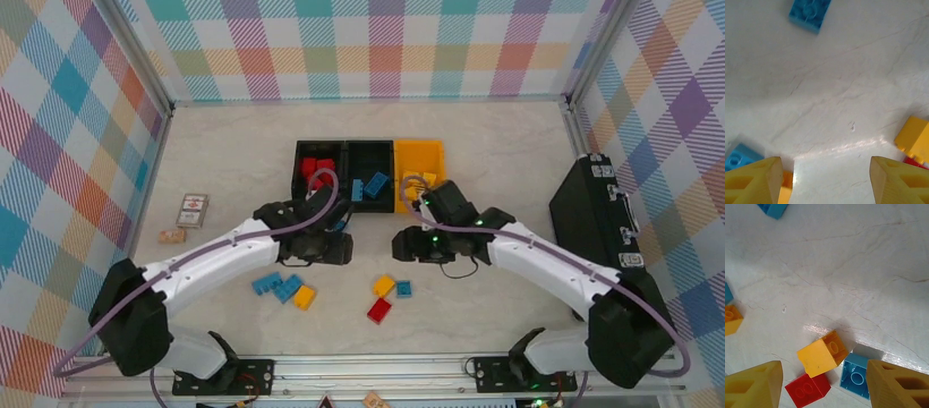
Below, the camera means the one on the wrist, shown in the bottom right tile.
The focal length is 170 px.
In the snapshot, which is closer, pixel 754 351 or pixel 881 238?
pixel 881 238

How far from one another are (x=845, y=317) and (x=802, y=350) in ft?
0.19

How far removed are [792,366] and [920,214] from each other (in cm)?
21.9

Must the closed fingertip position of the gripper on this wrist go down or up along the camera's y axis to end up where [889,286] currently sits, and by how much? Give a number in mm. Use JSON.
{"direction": "up", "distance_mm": 53}

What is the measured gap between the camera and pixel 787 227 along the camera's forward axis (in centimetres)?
19.8

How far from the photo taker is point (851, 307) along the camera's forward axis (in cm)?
17.7

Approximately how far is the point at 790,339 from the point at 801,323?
0.105 ft

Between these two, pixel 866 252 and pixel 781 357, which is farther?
pixel 781 357

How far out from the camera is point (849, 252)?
0.17 meters

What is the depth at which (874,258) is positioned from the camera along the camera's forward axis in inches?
6.29

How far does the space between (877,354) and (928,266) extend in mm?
94

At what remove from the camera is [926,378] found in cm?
6.9

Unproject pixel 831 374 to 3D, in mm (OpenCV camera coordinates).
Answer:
(5, 83, 200)

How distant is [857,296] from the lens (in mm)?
172

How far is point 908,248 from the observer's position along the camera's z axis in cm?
14.6

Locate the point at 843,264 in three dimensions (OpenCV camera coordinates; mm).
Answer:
(17, -43, 174)

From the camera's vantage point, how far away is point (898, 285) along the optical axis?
0.15 metres

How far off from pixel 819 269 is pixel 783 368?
0.488ft

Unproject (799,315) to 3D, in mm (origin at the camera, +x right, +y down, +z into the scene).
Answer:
(-34, 11, 209)

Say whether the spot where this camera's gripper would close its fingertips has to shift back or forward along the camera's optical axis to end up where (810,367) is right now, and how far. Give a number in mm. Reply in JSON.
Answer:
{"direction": "forward", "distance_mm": 81}

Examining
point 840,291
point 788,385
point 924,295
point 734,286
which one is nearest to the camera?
point 924,295

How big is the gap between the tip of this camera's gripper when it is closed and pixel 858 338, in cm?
9.3

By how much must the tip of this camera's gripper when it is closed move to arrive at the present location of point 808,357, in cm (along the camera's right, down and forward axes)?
(-1.8, 1.8, 8.0)

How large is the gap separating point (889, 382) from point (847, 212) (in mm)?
158

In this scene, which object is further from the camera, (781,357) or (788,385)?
(781,357)

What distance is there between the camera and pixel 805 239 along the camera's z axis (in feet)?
0.62

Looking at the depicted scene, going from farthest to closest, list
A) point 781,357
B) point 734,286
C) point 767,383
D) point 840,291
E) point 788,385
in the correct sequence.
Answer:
point 734,286
point 781,357
point 788,385
point 840,291
point 767,383
